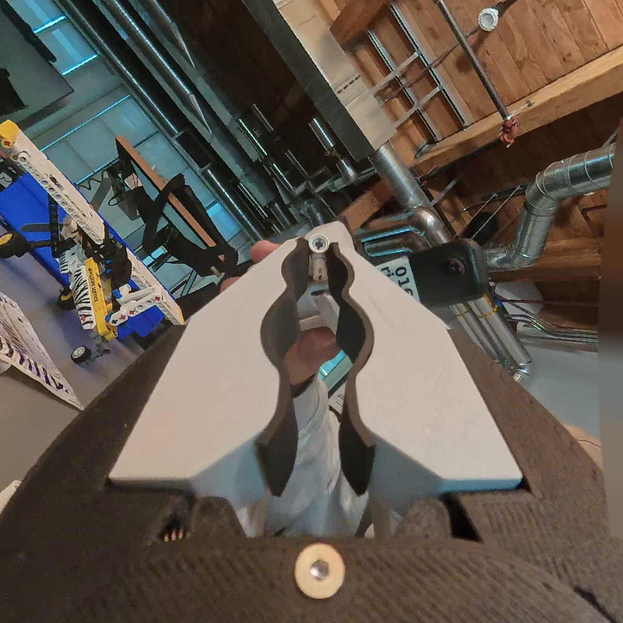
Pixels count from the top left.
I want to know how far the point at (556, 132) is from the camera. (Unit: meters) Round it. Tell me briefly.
The point at (556, 132) is at a depth of 2.7 meters.
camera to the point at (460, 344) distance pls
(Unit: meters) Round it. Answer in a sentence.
The picture puts the point at (460, 344) at a depth of 0.1 meters.
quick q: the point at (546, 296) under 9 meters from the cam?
Yes
